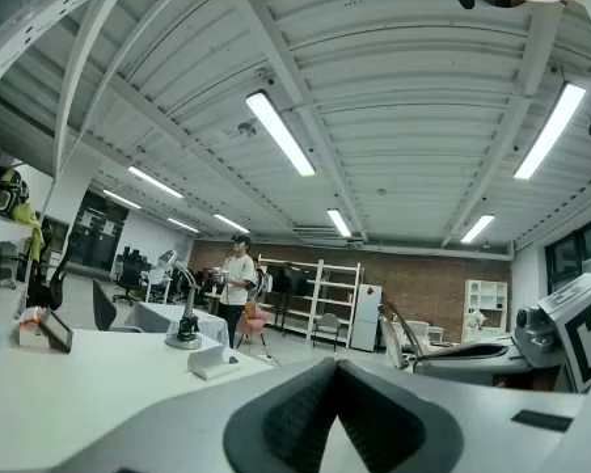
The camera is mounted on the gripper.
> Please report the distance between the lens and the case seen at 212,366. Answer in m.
0.57 metres.
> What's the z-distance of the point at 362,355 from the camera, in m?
3.36 metres.
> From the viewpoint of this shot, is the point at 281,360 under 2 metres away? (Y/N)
N.
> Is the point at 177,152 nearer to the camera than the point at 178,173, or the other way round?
The point at 177,152.
